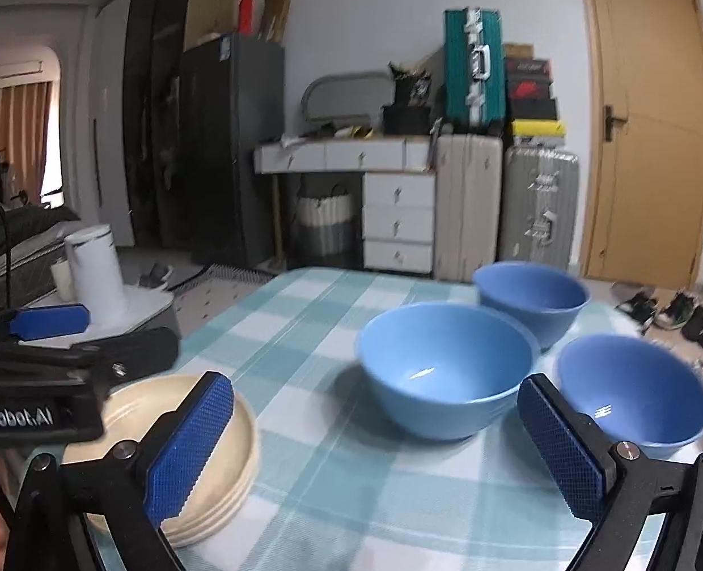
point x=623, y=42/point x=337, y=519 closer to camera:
point x=337, y=519
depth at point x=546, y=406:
8.7 centimetres
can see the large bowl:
yes
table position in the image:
x=360, y=540
